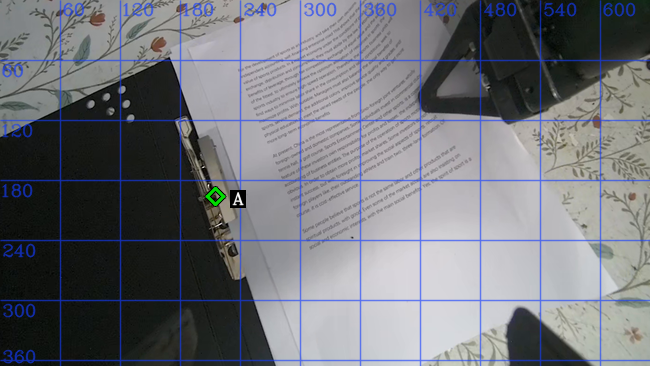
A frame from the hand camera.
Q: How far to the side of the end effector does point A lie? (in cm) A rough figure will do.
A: 10 cm left
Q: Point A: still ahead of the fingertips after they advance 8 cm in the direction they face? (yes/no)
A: yes
